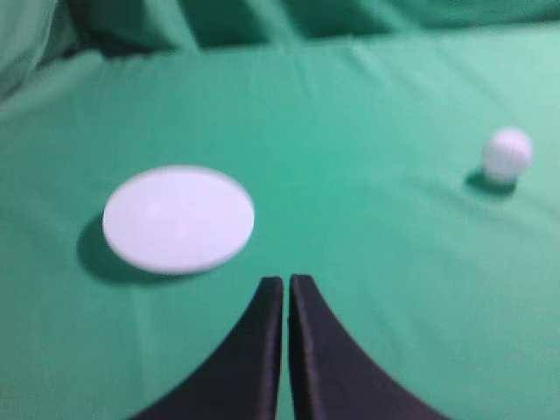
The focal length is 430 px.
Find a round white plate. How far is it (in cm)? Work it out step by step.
Position in the image: (176, 219)
Opposite edges: (103, 220), (253, 220)
Size in pixels = 253 - 103 = 150 px
True size: about 11.6 cm
Distance from the camera = focal length * true size / size in pixels = 430 * 11.6 / 150 = 33.3 cm
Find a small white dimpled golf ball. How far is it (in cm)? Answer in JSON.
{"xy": [508, 152], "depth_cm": 37.6}
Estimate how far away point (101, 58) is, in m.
0.659
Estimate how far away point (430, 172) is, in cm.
40.6
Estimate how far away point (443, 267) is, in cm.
31.2
